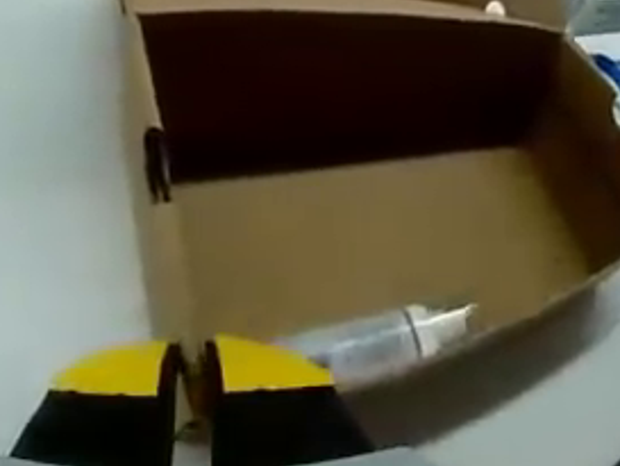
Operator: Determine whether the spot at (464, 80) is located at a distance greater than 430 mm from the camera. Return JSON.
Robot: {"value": false}
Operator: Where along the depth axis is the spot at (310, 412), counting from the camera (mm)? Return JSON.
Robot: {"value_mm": 88}
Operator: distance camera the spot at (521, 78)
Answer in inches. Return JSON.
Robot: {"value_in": 11.8}
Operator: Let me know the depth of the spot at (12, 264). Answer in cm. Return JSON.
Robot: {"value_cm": 18.7}
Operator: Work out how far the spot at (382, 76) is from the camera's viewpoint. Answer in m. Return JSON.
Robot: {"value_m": 0.249}
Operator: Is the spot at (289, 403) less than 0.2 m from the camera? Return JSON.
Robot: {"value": true}
